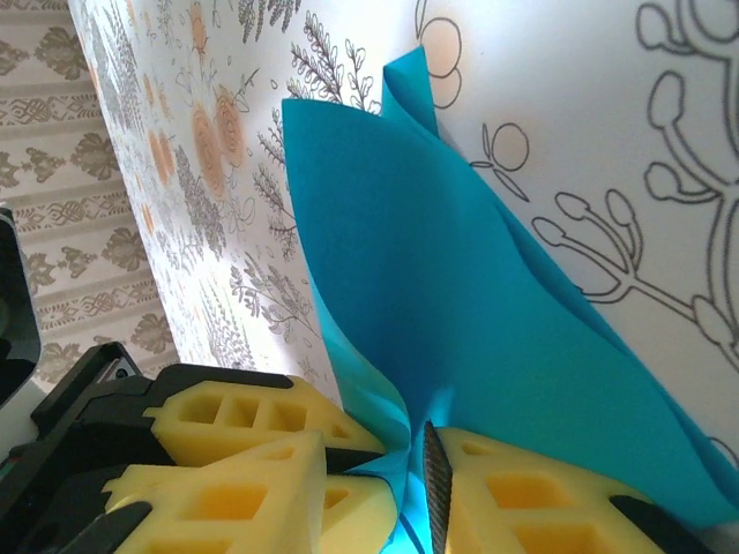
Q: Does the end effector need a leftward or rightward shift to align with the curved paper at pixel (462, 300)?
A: Right.
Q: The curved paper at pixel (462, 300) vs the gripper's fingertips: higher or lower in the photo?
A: Higher.
